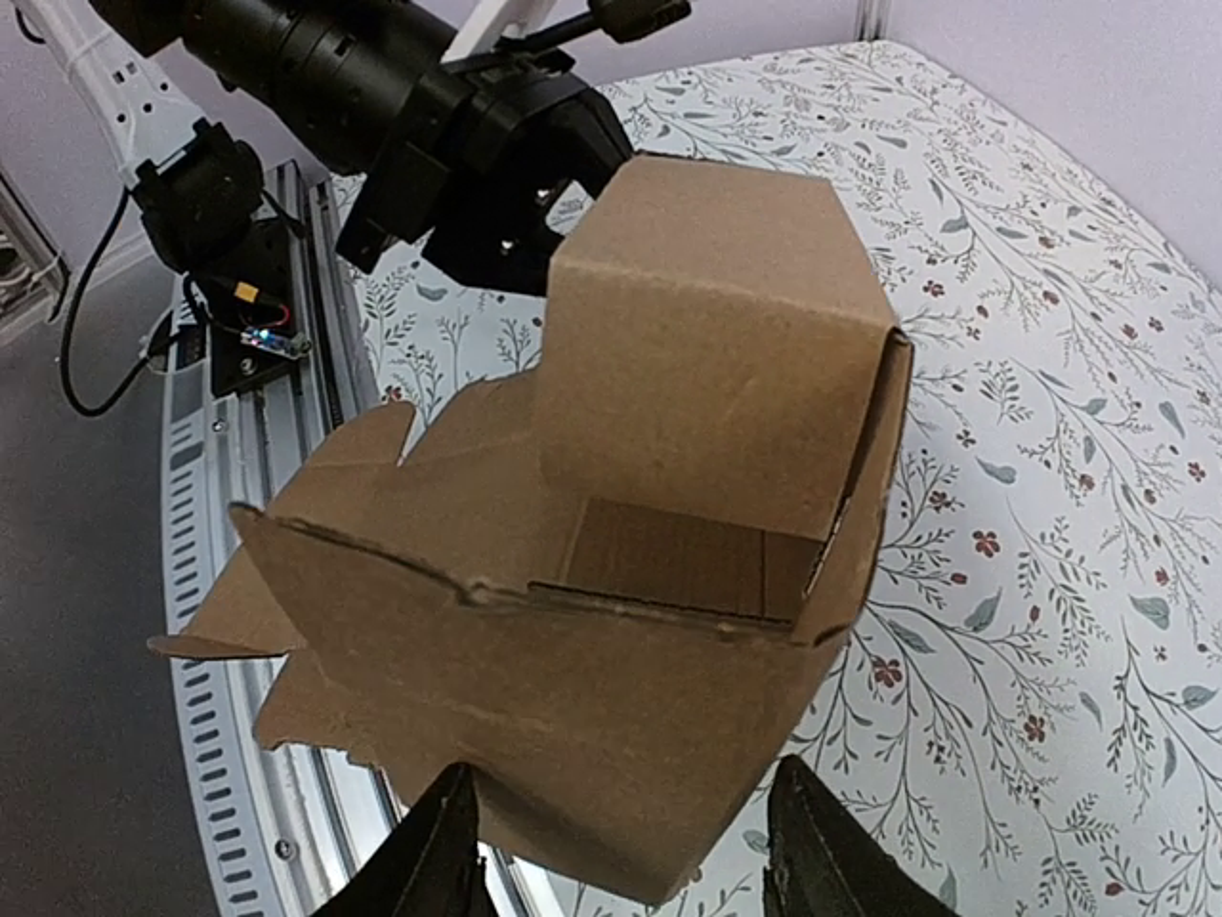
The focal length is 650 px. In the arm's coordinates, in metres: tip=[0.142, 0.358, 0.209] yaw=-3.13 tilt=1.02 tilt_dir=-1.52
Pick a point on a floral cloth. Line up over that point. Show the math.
Floral cloth: pixel (1016, 717)
Where the gripper would land: (621, 790)
Offset right in the image ≈ 0.186 m
Offset up in the image ≈ 0.028 m
Image right, in the arm's axes = (cos(yaw), sin(yaw)) = (cos(-3.13), sin(-3.13)) = (-1.000, -0.012)
Image up, in the arm's axes = (-sin(yaw), cos(yaw)) = (0.012, -1.000)
Move = offset right × image right + offset up × image up = 0.186 × (-1.000, -0.012) + 0.028 × (0.012, -1.000) = (-0.186, -0.030) m
New position = tip + move = (0.142, 0.358) + (-0.186, -0.030) = (-0.044, 0.328) m
Distance to move = √((-0.186)² + (-0.030)²) = 0.188 m
Already lined up (within 0.02 m)? 0.188 ≥ 0.02, so no
